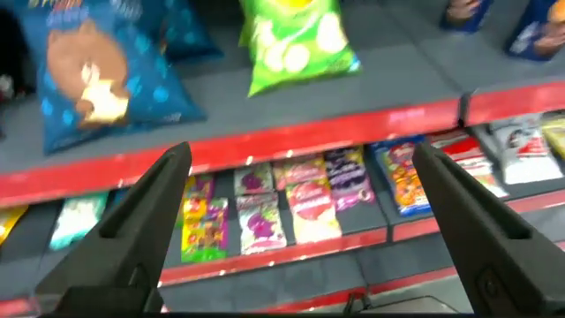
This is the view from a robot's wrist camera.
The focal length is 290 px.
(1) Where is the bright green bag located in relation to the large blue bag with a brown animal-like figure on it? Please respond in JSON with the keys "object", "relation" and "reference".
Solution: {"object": "bright green bag", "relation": "to the right of", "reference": "large blue bag with a brown animal-like figure"}
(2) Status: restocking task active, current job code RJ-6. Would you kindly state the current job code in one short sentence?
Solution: The current job code is RJ-6.
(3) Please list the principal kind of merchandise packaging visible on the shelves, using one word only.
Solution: Bags
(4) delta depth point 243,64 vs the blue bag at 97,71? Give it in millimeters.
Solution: 147 millimetres.
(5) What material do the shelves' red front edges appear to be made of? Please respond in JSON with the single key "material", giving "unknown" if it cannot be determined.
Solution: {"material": "unknown"}
